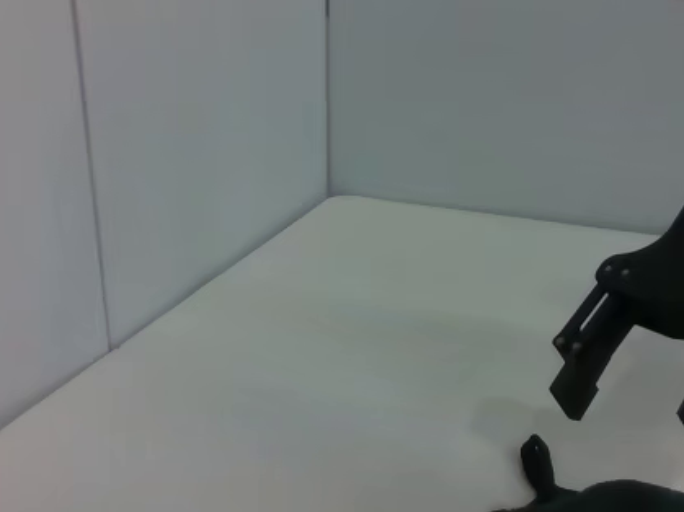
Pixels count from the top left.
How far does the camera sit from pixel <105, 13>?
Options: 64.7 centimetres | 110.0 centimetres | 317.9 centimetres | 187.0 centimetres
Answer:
64.7 centimetres
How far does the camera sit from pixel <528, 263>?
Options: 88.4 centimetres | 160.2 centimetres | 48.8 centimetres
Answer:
88.4 centimetres
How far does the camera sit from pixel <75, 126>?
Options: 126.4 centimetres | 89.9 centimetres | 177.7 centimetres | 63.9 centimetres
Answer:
63.9 centimetres
